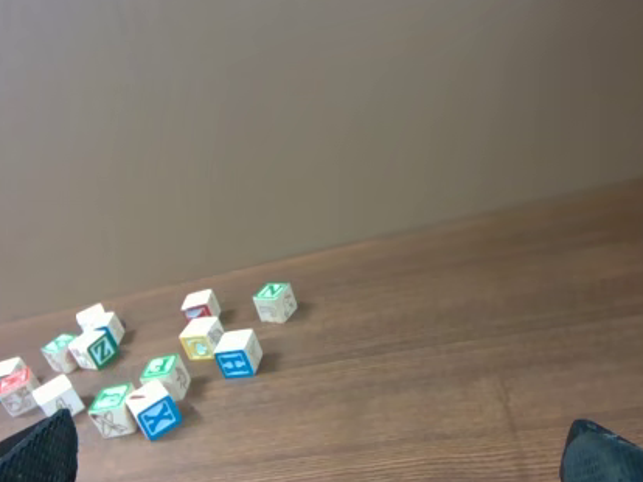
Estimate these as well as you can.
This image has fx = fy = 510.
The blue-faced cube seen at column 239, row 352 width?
~1.6 inches
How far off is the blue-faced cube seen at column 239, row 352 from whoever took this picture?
~17.2 inches
